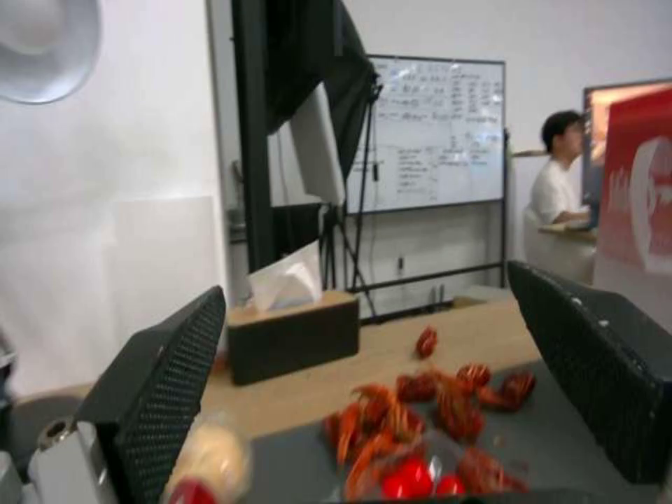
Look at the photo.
Between point (x=616, y=229) and point (x=547, y=199), which is nearer the lens? Point (x=616, y=229).
At what distance from the camera does point (x=515, y=401) appear? 43.5cm.
Compare point (x=561, y=135) with point (x=563, y=423): which one is closer to the camera? Point (x=563, y=423).
How much distance lies between point (x=561, y=135) and point (x=563, y=423), point to point? 221.9cm.
Depth of point (x=439, y=154) from the viewer? 273.9cm.
Check: point (x=62, y=267) nearer than 30cm to camera? Write 1 for yes and 0 for no. 0
Distance between point (x=515, y=401) and point (x=439, y=154) please 249.7cm.
Give the 3D distance separating point (x=547, y=199) and point (x=616, y=229). 197.0cm.
